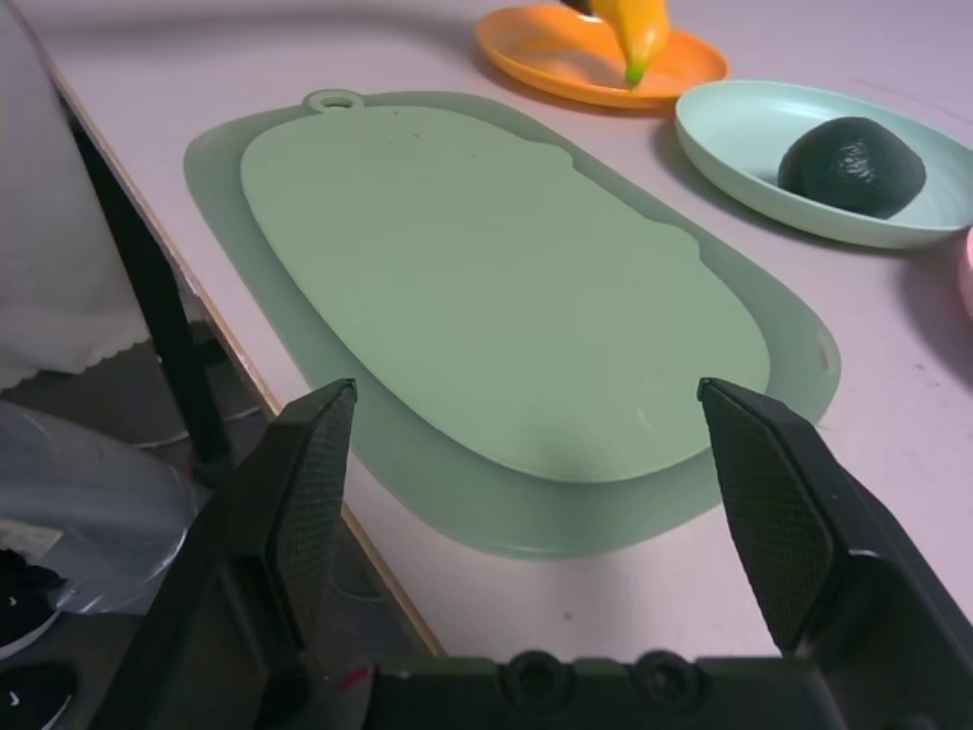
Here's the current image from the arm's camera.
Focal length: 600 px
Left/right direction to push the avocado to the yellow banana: left.
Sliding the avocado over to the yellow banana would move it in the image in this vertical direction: up.
